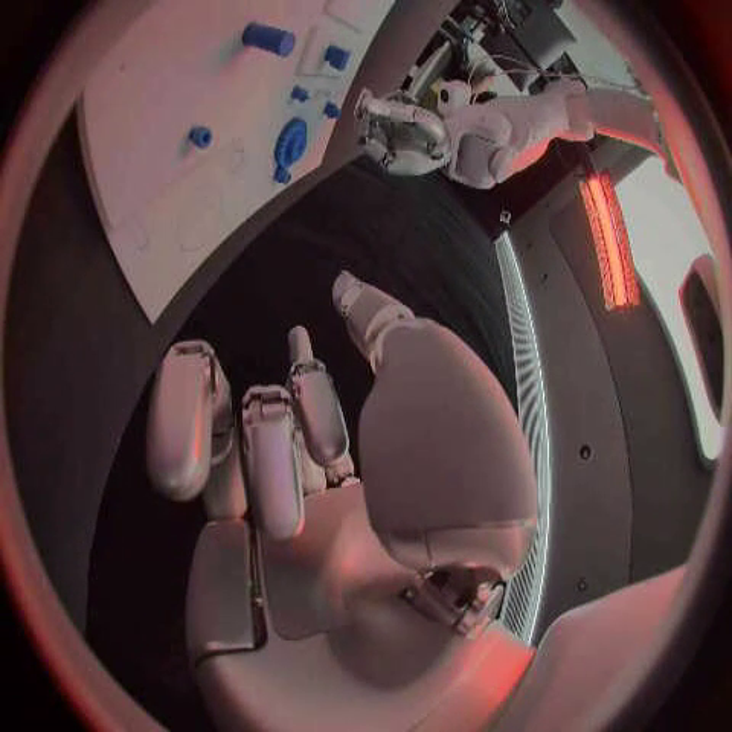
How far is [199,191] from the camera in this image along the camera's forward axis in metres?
0.13

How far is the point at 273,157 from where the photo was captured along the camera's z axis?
0.21 m

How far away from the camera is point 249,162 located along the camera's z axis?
0.571 feet

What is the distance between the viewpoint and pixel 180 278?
169 millimetres

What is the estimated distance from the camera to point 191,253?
169mm

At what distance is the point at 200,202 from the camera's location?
14.2cm

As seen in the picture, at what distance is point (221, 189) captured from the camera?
0.16 meters

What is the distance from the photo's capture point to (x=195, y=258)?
0.18 metres

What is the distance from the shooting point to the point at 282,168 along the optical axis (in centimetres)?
23.2
